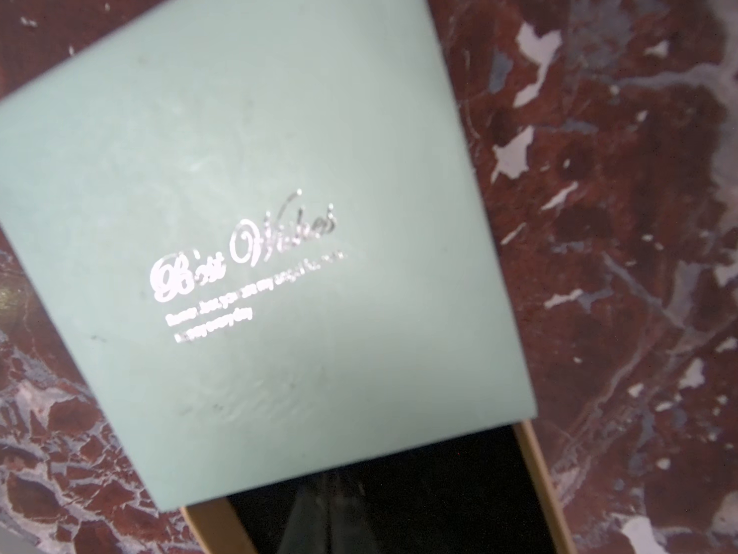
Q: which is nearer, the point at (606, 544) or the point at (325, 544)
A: The point at (325, 544).
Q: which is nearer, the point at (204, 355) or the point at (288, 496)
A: The point at (204, 355).
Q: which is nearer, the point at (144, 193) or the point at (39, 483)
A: The point at (144, 193).
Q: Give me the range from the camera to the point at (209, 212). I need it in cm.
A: 6.0cm.
